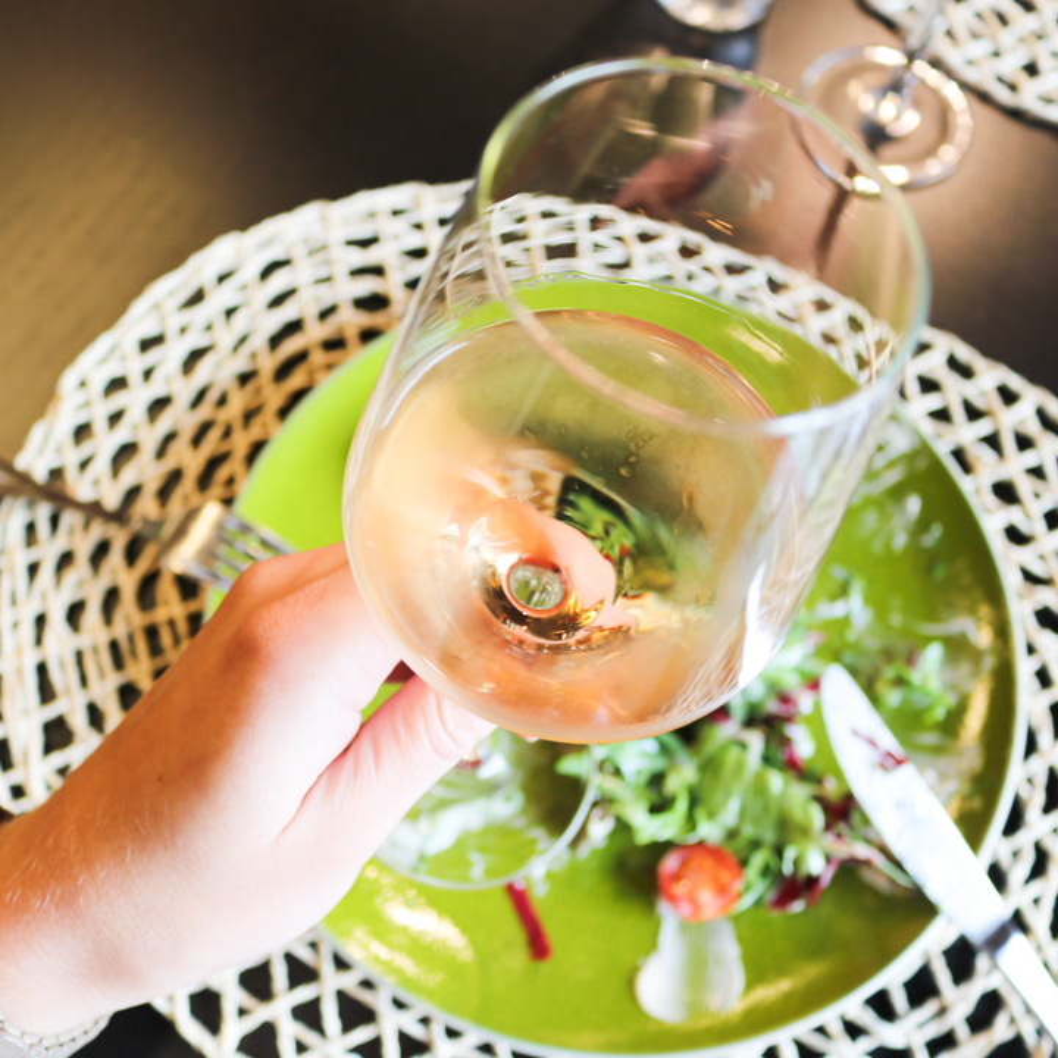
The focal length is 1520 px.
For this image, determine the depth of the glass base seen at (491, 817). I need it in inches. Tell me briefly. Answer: The distance from the camera to the glass base seen at (491, 817) is 16.9 inches.
